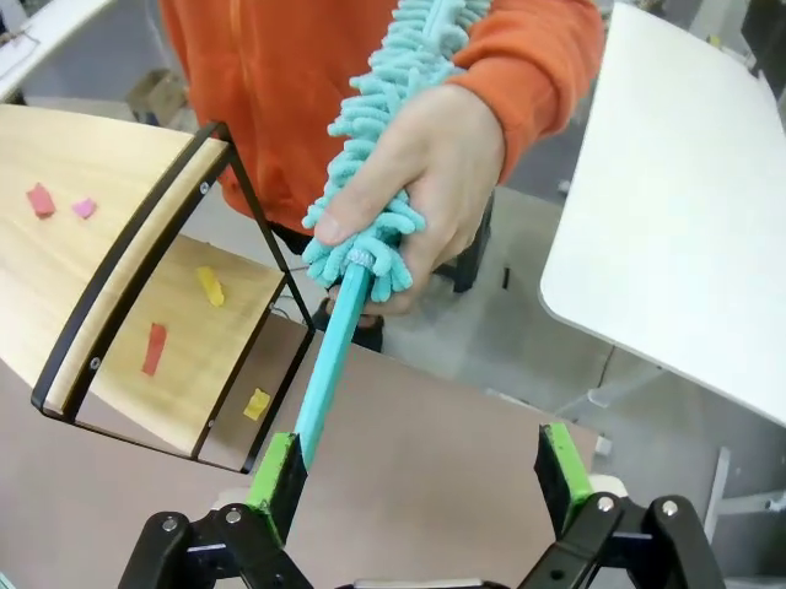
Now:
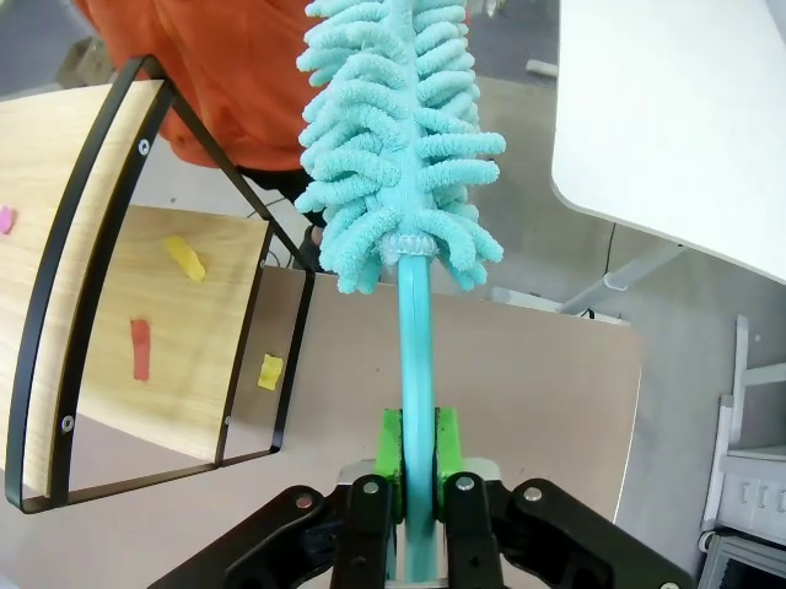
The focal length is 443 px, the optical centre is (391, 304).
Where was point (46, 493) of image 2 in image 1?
[60, 411]
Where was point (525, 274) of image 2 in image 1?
[517, 380]
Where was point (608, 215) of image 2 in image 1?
[585, 327]
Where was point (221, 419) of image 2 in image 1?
[206, 421]
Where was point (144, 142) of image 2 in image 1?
[205, 184]
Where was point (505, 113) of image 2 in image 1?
[530, 227]
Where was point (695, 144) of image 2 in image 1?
[683, 271]
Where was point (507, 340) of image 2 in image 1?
[470, 421]
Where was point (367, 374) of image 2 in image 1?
[340, 426]
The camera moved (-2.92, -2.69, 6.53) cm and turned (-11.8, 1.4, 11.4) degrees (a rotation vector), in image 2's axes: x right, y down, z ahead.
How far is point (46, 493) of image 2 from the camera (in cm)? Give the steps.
Match in image 1: (60, 411)
Lens distortion: too large to triangulate
Depth by eye ≈ 13.3 cm
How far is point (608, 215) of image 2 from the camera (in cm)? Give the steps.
Match in image 1: (585, 327)
Lens distortion: too large to triangulate
Depth by eye ≈ 50.8 cm
